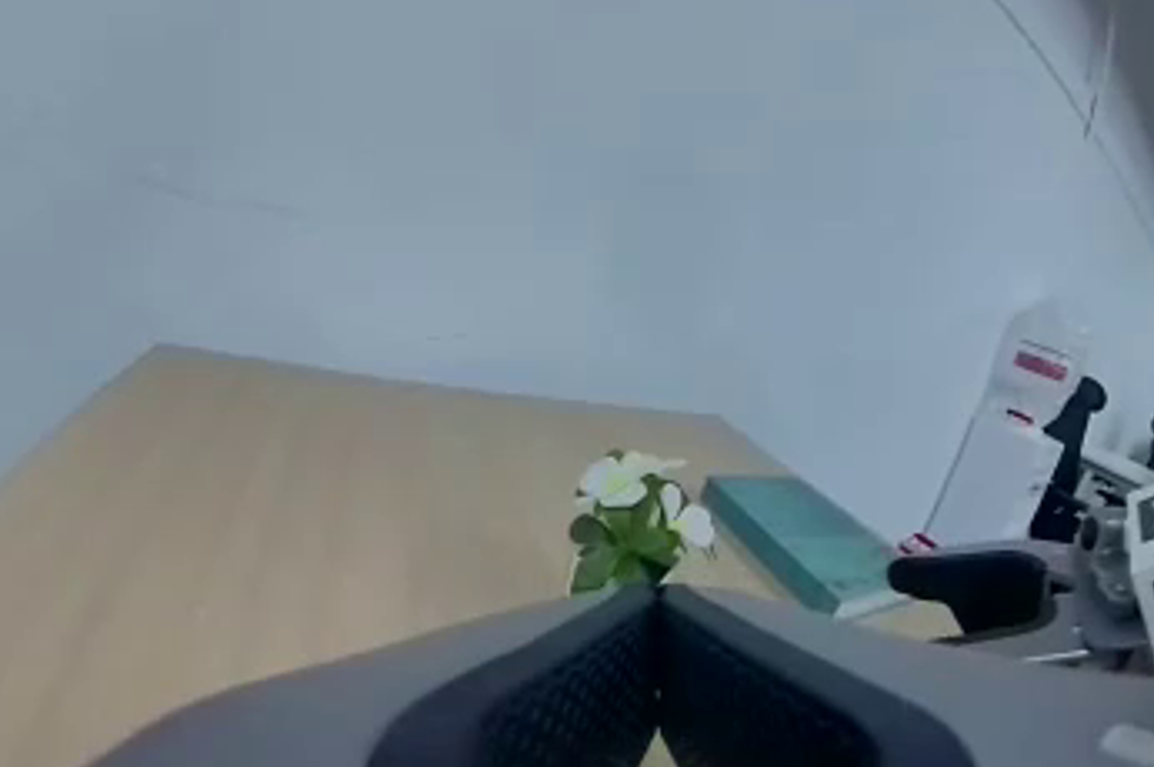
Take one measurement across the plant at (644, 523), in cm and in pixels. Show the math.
True span: about 9.8 cm
Edges: (571, 523), (708, 523)
Span in pixels = 708 - 571 = 137 px
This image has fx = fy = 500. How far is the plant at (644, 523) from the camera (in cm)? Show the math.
Depth = focal length * true span / span in pixels = 500 * 9.8 / 137 = 35.8 cm
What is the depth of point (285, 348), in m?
0.686
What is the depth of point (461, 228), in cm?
76.1
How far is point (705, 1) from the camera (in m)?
0.812
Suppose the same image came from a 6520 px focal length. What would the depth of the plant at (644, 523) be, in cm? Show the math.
Depth = focal length * true span / span in pixels = 6520 * 9.8 / 137 = 466.4 cm
